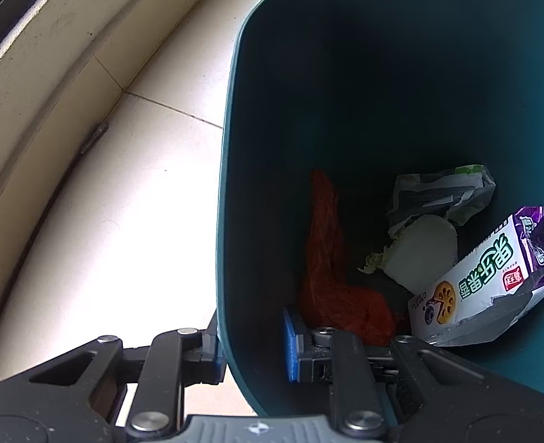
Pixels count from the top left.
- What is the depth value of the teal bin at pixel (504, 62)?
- 195 millimeters
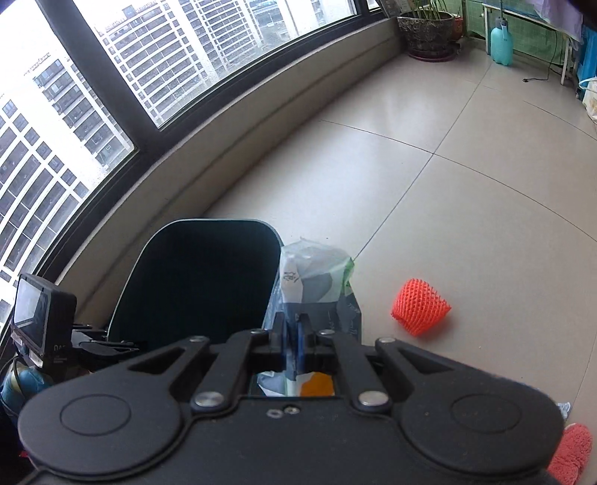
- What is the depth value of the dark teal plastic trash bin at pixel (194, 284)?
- 419 millimeters
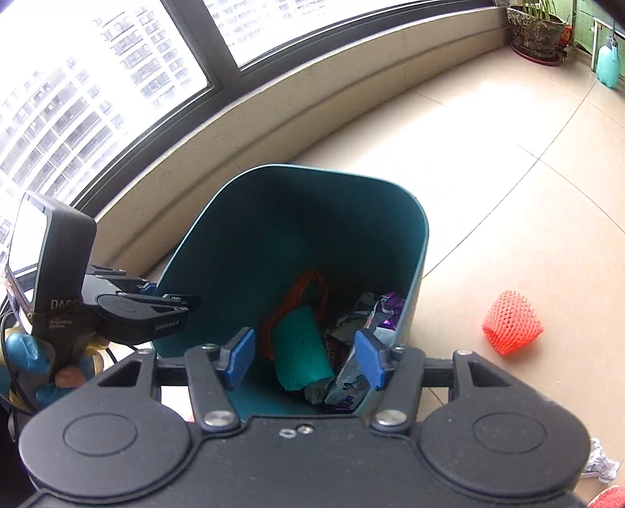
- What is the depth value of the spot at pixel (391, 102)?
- 743 millimeters
